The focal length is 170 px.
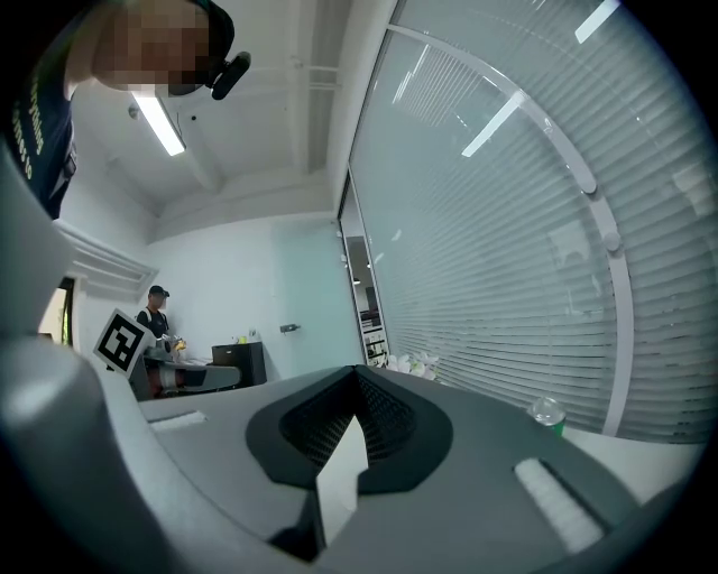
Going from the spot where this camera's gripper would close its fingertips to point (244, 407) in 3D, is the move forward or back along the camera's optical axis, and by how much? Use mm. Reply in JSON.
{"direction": "back", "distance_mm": 53}

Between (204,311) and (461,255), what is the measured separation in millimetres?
2558

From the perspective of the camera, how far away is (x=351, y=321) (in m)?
2.047

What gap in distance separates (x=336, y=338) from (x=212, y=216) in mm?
2541

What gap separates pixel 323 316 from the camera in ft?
6.489

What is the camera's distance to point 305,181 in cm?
244.3

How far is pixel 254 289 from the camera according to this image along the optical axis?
72.96 inches

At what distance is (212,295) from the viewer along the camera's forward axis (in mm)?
1717

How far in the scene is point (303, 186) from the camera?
2.413m

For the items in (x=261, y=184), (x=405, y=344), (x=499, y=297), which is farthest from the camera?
(x=261, y=184)

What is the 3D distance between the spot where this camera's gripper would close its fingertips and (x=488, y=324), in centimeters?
47.4

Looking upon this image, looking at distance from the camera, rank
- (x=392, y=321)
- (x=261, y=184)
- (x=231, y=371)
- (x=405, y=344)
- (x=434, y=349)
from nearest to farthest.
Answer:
(x=231, y=371), (x=434, y=349), (x=405, y=344), (x=392, y=321), (x=261, y=184)

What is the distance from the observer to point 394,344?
3.318 ft

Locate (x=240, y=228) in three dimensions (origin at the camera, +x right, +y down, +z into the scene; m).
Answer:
(-1.590, -0.724, 1.963)

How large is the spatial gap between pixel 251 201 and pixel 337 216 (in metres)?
1.360

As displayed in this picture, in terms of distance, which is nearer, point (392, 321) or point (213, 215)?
point (392, 321)

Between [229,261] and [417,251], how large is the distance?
7.295 feet

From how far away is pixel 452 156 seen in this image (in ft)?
1.343

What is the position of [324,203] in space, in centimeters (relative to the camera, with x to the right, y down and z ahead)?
(-50.5, -118.9, 240.7)

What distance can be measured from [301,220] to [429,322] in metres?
2.094

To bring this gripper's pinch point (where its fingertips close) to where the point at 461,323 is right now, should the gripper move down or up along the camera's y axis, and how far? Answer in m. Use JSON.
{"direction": "down", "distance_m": 0.085}

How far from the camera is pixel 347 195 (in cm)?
181.5

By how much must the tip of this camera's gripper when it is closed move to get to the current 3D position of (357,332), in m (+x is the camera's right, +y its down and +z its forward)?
(-0.001, 0.579, 1.930)

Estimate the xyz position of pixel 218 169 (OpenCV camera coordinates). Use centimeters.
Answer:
(-218.5, -174.9, 188.6)

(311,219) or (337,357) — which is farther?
(311,219)

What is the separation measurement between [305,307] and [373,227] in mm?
1304
